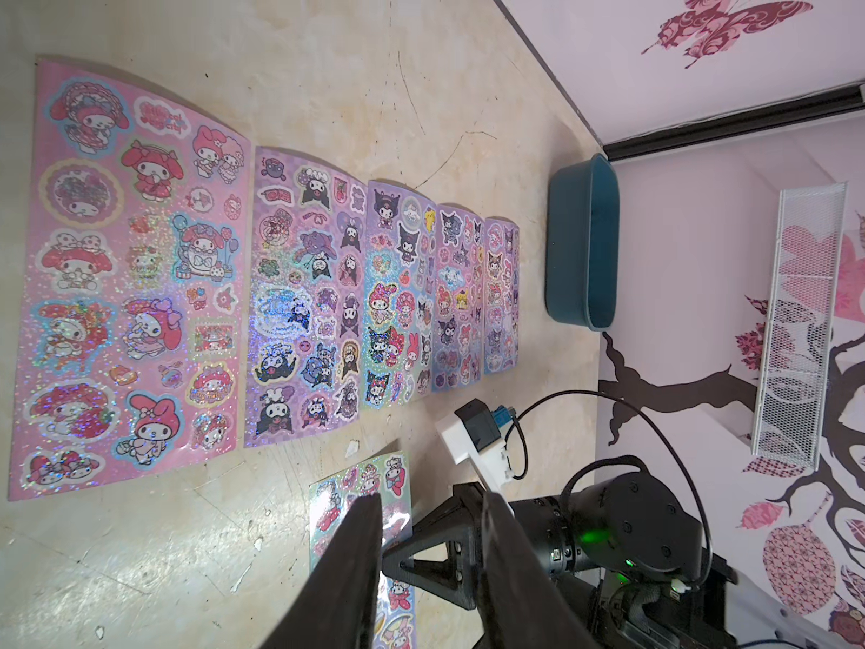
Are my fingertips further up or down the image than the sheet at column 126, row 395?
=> down
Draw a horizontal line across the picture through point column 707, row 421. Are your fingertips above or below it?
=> below
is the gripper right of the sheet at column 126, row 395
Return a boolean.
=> true
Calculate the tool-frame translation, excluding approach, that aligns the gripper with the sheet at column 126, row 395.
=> 13.8 centimeters to the left and 2.0 centimeters down
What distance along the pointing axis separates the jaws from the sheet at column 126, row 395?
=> 7.1 centimeters
